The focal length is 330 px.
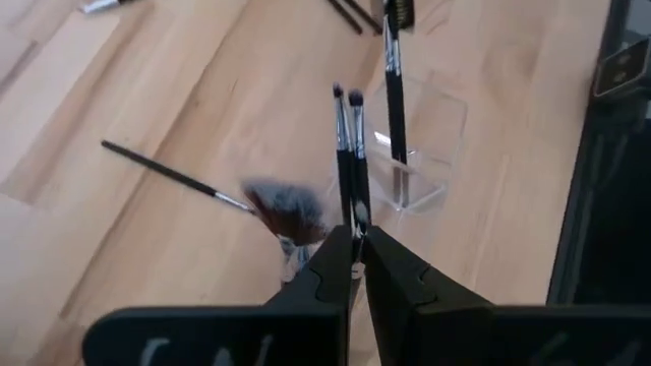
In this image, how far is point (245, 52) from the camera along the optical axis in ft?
0.963

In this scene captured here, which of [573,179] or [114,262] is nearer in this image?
[114,262]

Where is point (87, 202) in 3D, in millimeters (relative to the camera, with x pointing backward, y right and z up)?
(-252, -185, -13)

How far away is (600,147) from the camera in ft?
0.947

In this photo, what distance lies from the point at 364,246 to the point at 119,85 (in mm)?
279

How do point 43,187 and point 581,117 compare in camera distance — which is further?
point 581,117

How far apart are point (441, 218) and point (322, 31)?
20.0 centimetres

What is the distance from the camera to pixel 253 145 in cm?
27.4

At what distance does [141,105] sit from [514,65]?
34.0 centimetres

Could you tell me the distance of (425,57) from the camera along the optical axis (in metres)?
0.308

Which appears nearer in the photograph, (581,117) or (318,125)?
(318,125)

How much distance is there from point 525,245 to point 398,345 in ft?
0.826

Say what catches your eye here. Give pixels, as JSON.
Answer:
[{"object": "small clear organizer", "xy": [432, 132]}]

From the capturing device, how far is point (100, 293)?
0.780 feet

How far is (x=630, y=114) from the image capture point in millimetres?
268

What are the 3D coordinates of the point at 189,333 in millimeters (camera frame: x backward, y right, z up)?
(-35, -15, -16)

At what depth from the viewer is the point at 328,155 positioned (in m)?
0.277

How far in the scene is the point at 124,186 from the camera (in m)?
0.257
